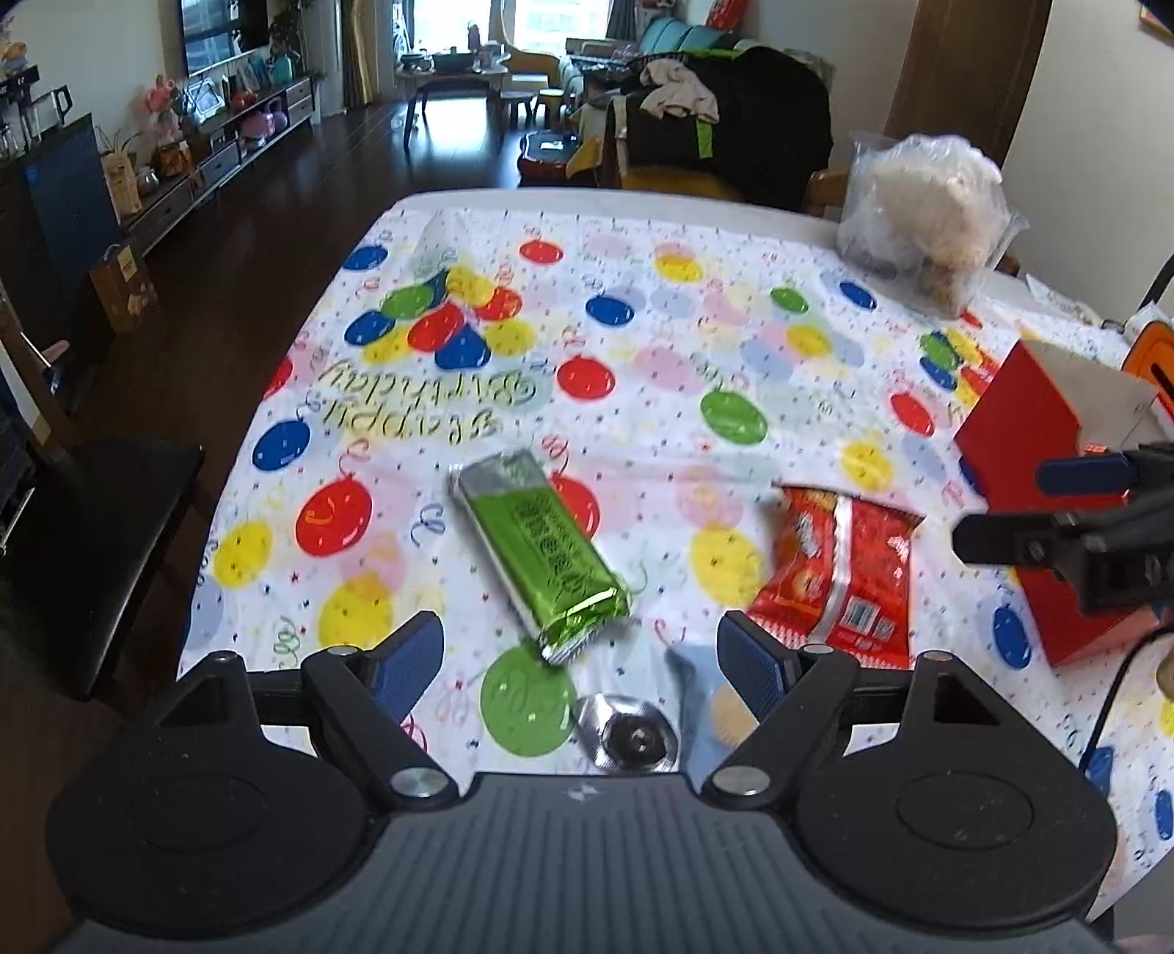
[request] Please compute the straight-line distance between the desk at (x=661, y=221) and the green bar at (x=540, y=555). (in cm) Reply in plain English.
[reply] In the real scene, the desk at (x=661, y=221) and the green bar at (x=540, y=555) are separated by 44.6 centimetres, point to point.
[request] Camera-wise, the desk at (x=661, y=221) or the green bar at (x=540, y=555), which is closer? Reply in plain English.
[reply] Measured from the camera, the closer of the desk at (x=661, y=221) and the green bar at (x=540, y=555) is the green bar.
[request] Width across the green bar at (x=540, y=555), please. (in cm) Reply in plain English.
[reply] Edge to edge, the green bar at (x=540, y=555) spans 4.5 centimetres.
